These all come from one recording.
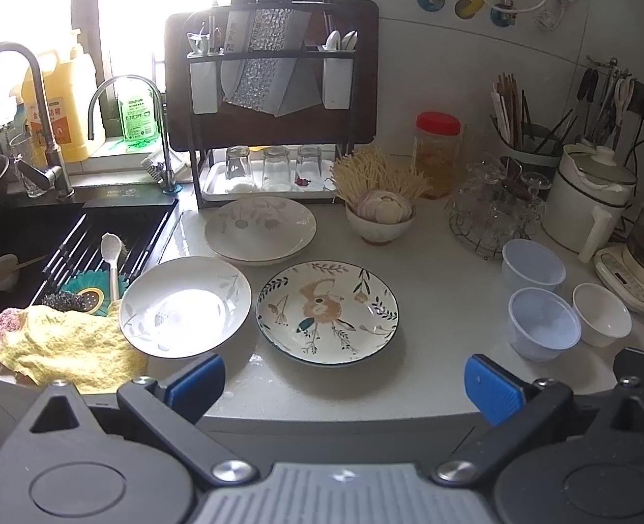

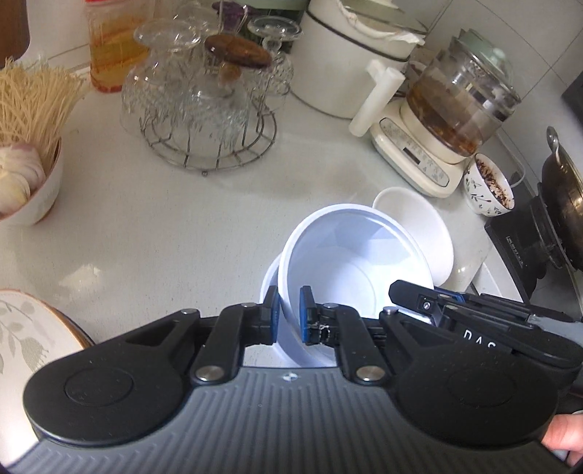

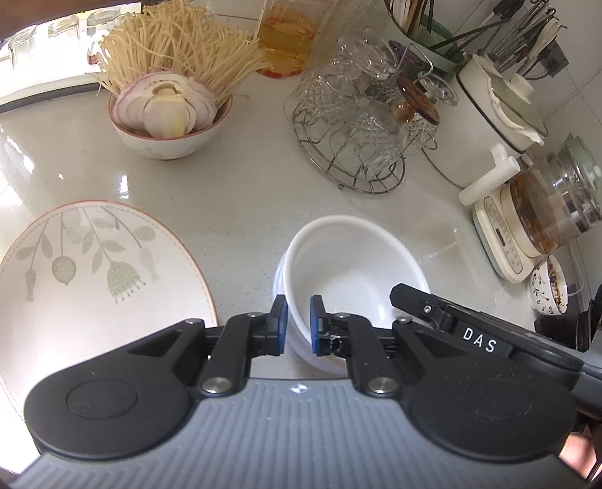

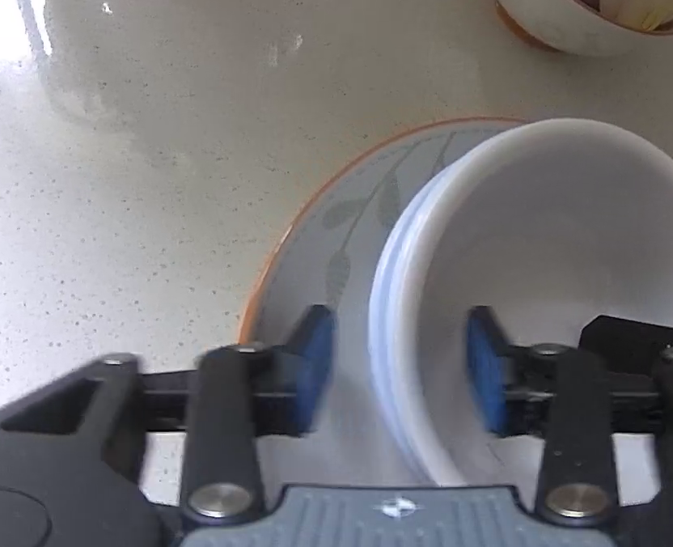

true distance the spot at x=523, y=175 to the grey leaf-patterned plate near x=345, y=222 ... 59 millimeters
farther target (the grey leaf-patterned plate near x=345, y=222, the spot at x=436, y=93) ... the spot at x=436, y=93
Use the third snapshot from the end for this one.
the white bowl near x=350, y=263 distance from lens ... 216 millimeters
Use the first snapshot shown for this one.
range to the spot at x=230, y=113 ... 690 millimeters
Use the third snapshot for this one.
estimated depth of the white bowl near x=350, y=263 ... 223 millimeters
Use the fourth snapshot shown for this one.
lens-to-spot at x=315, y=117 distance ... 247 millimeters
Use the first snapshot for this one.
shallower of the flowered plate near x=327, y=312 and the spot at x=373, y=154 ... the flowered plate near x=327, y=312
